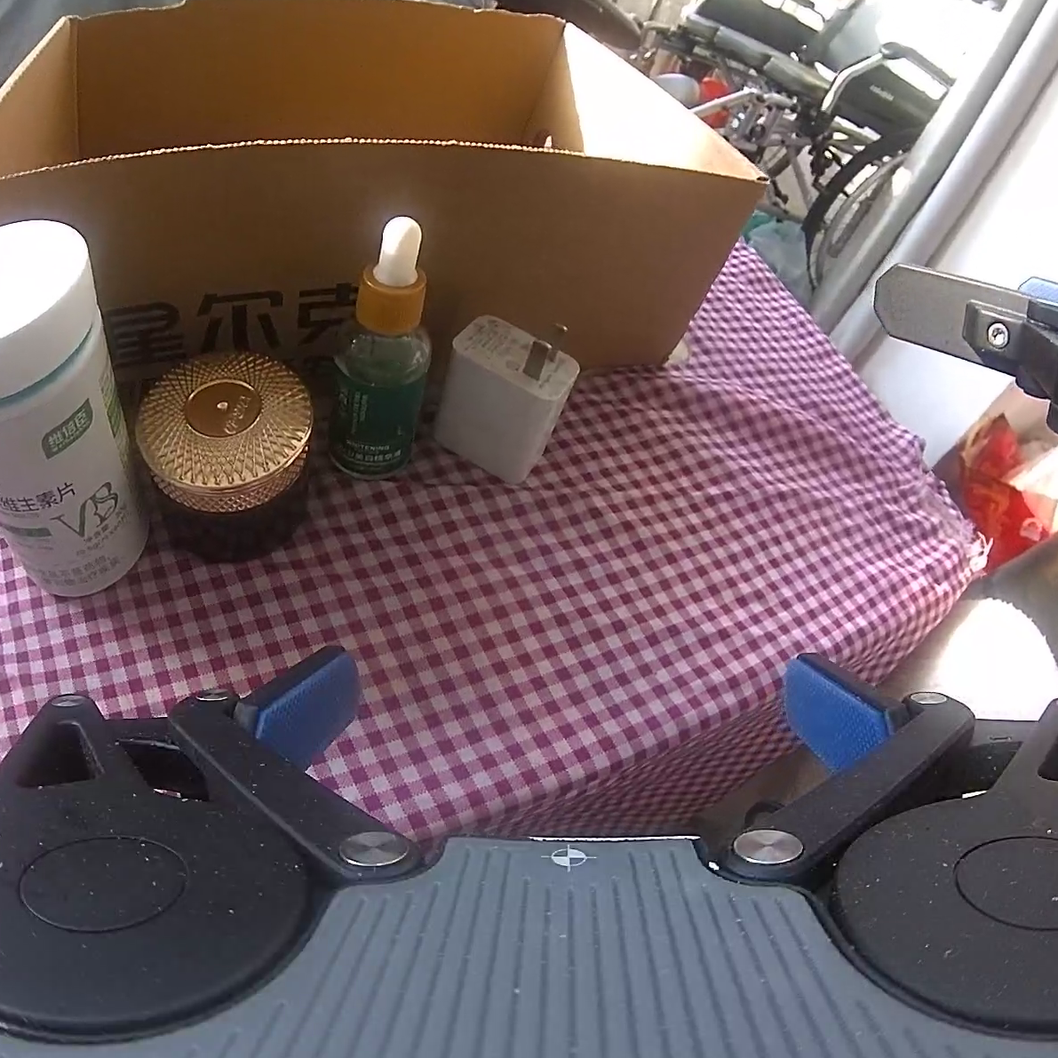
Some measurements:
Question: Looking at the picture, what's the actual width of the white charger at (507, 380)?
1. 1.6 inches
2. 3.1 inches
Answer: 1. 1.6 inches

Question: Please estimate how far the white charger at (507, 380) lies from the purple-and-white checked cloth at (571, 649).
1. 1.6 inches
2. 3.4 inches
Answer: 2. 3.4 inches

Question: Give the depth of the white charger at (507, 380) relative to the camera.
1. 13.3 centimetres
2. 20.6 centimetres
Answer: 2. 20.6 centimetres

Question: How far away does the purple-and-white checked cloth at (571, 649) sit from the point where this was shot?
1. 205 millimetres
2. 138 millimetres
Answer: 1. 205 millimetres

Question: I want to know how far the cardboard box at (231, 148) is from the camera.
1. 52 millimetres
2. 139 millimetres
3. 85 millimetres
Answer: 2. 139 millimetres

